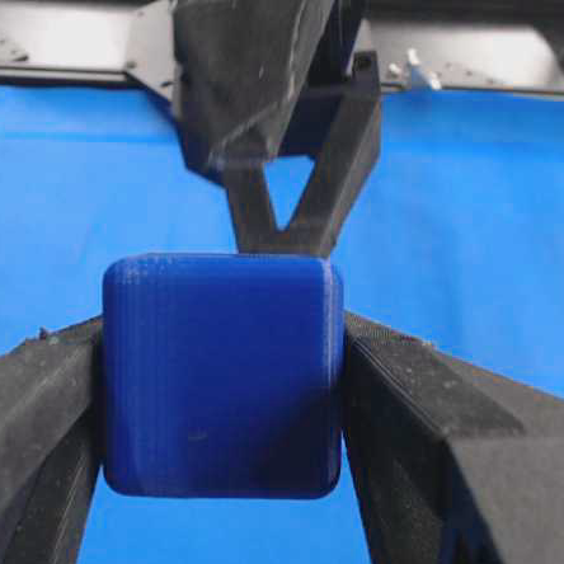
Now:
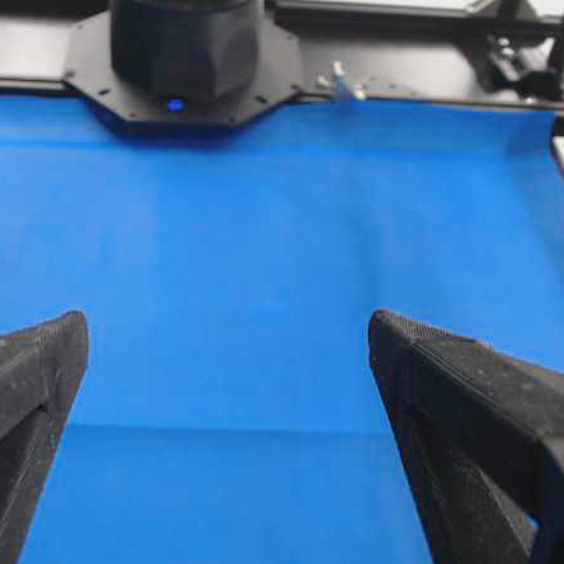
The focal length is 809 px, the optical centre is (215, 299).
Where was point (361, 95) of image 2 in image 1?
[436, 85]
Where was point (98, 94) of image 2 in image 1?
[160, 86]
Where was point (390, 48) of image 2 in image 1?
[465, 32]
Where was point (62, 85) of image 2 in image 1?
[124, 77]
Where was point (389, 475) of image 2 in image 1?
hidden
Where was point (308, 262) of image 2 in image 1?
[381, 267]
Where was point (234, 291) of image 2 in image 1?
hidden
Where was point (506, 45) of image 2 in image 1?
out of view
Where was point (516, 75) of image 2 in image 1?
out of view
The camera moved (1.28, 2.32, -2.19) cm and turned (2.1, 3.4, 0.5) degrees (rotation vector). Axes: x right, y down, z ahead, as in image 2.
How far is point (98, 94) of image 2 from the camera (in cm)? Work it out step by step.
Match in image 1: (160, 86)
Lens distortion: small
Corrected for the turn = (160, 86) rotated by (-2.1, -3.4, -0.5) degrees = (110, 117)
Disparity in y = 117 - 94 = 23 px
Pixels from centre = 117 - 299 = -182 px
Depth = (focal length * move down - pixels from centre * move ahead) / disparity = (809 * 2.32 - (-182) * (-2.19)) / 23 = (1876.88 - 398.58) / 23 = 1478.3 / 23 = 64.3 cm
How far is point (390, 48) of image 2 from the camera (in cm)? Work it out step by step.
Match in image 1: (465, 32)
Lens distortion: small
Corrected for the turn = (465, 32) rotated by (-2.1, -3.4, -0.5) degrees = (409, 67)
Disparity in x = 409 - 390 = 19 px
Pixels from centre = 409 - 215 = 194 px
Depth = (focal length * move right - pixels from centre * move ahead) / disparity = (809 * 1.28 - 194 * (-2.19)) / 19 = (1035.52 - (-424.86)) / 19 = 1460.38 / 19 = 76.9 cm
